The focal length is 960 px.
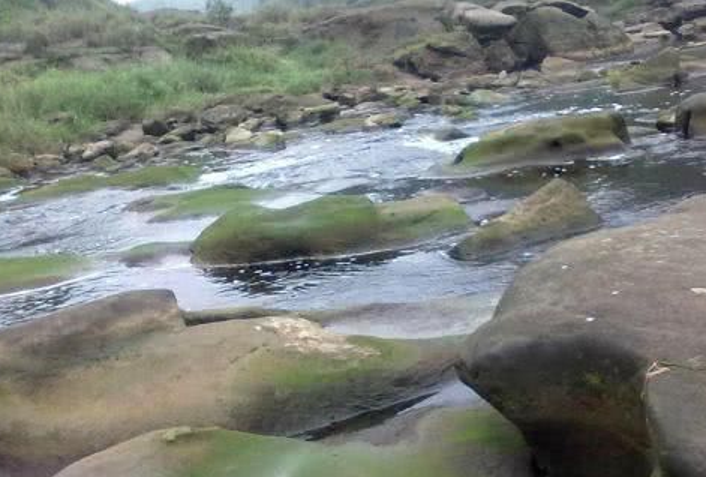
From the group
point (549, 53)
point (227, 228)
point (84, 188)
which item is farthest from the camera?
point (549, 53)

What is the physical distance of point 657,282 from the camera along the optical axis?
14.6 ft

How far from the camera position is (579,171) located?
1337cm

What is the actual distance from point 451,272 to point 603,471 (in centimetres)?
515

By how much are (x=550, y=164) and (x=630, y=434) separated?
10.4m

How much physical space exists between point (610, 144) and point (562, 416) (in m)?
10.7

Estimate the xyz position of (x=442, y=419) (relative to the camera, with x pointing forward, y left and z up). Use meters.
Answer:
(5.25, -0.49, -0.99)

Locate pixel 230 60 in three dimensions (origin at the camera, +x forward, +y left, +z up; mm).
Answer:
(39093, 5024, 7256)

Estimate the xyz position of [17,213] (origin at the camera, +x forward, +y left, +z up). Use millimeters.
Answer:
(17025, 6008, 443)

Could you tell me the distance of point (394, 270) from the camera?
9.64 m

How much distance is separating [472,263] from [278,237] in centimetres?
236

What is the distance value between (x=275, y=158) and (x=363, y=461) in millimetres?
16396

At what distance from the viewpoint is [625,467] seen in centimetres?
407

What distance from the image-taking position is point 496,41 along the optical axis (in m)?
37.8

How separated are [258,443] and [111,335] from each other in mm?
2008

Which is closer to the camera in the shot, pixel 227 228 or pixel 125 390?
pixel 125 390

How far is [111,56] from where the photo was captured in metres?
39.2

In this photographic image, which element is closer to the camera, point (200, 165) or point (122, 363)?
point (122, 363)

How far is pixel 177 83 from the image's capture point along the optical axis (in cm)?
3258

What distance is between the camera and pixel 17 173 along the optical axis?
2291 cm

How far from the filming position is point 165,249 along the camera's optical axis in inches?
454

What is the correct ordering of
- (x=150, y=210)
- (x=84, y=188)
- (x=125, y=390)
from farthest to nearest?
(x=84, y=188)
(x=150, y=210)
(x=125, y=390)

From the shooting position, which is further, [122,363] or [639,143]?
[639,143]
